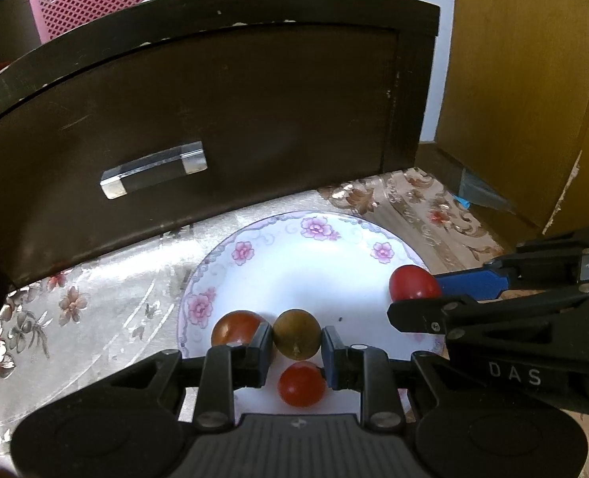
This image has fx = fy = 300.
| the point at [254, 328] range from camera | 16.6 centimetres |
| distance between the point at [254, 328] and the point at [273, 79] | 18.5 centimetres |
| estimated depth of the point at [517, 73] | 44.2 centimetres |
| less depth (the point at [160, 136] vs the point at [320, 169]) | The point at [160, 136] |
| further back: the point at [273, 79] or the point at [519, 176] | The point at [519, 176] |
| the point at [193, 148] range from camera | 21.5 centimetres |
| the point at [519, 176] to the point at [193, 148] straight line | 69.6 centimetres |
